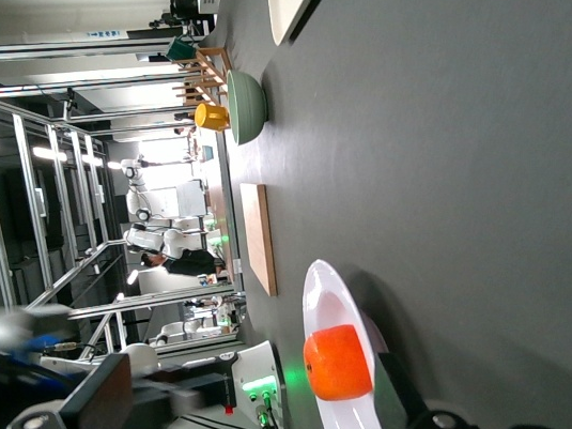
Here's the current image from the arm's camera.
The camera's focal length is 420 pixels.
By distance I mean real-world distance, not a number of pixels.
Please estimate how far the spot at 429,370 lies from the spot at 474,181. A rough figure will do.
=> 0.14 meters
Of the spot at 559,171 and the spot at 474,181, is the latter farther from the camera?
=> yep
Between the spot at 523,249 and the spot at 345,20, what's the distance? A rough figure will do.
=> 0.25 meters
